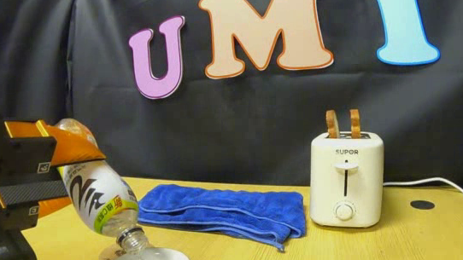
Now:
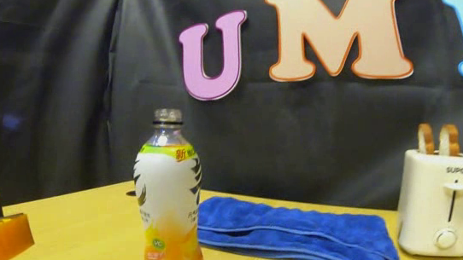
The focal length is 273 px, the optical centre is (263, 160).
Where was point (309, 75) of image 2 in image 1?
[240, 71]
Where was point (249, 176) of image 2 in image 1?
[197, 165]
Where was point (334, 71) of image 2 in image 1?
[261, 66]
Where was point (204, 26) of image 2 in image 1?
[149, 31]
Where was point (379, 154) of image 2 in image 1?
[306, 138]
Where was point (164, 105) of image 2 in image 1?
[119, 106]
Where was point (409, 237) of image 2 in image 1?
[315, 210]
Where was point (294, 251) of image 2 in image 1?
[216, 224]
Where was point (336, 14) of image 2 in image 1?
[261, 14]
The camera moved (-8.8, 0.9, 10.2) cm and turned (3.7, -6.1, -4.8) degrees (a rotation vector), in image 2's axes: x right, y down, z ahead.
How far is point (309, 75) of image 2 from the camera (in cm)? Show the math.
Same point in image 1: (240, 71)
Lens distortion: too large to triangulate
Estimated depth ≈ 70.9 cm
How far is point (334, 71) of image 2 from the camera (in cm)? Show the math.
Same point in image 1: (261, 66)
Lens distortion: too large to triangulate
Estimated depth ≈ 67.7 cm
